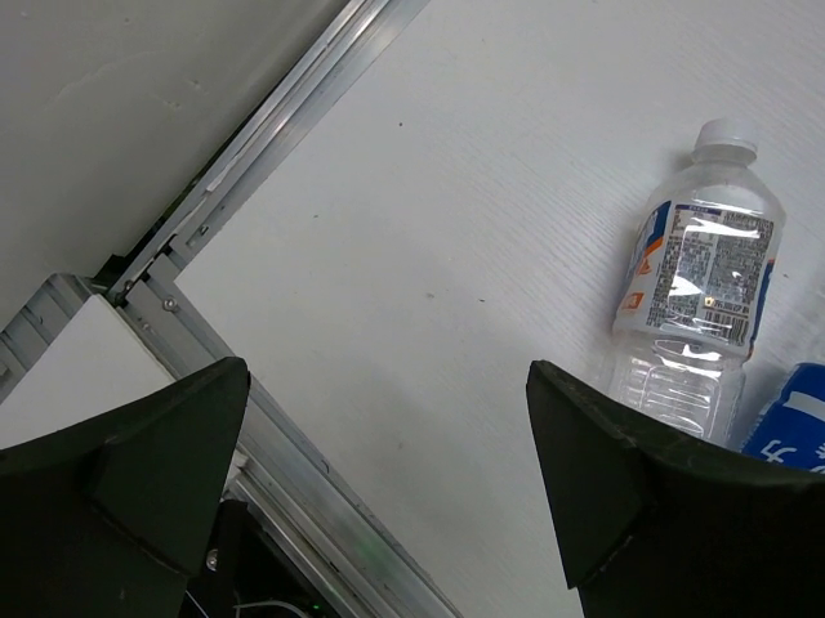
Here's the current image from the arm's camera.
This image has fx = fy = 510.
Prompt: Suppose a depth sensor's output is colored so far things are bright and near things are dark. Which of the blue label at (792, 420) or the metal rail at (231, 179) shows up darker?
Response: the blue label

Prompt: From the camera's view, to catch the metal rail at (231, 179) before it topples sideways into the blue label at (792, 420), put the support on its right or left side?
Response: right

Prompt: To get the blue label at (792, 420) sharp after focusing on the metal rail at (231, 179), would the focus have to move farther out?
Response: no

Prompt: After mirroring the image left-to-right, which would appear higher, the blue label at (792, 420) or the metal rail at (231, 179)?
Response: the metal rail

Prompt: Were the blue label at (792, 420) dragged directly away from the gripper, would it drift right or left in this view?
Response: right

Prompt: If this photo were mirrored side-to-side, on which side of centre would the metal rail at (231, 179) be: left or right?
Response: right

